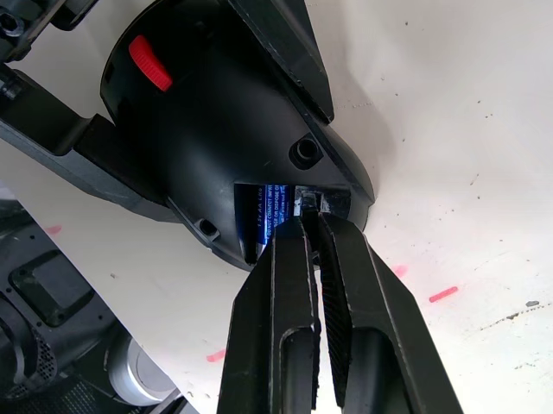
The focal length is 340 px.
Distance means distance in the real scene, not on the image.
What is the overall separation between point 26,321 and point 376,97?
1.010ft

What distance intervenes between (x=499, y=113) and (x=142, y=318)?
174 mm

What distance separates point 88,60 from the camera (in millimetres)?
135

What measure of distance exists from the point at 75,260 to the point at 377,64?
0.157m

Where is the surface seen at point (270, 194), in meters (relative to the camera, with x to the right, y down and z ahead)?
(-0.002, -0.004, 0.116)

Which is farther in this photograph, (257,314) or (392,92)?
(392,92)

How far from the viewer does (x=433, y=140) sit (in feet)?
0.387

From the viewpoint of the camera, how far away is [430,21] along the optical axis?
0.350ft

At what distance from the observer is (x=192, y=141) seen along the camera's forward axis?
101 mm

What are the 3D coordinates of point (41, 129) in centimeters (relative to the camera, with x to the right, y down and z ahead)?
(-6.6, -2.1, 9.4)

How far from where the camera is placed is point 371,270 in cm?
7.0

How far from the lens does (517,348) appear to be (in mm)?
140

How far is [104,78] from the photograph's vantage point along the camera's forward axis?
11.2 centimetres

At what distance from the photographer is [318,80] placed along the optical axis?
0.324 ft

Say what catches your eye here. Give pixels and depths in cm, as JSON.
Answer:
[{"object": "blue battery", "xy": [262, 216], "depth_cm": 11.8}, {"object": "tiny silvery receiver", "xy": [307, 202], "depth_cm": 11.0}]

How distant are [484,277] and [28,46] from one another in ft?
0.547

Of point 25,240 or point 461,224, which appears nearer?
point 461,224

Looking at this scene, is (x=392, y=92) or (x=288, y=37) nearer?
(x=288, y=37)
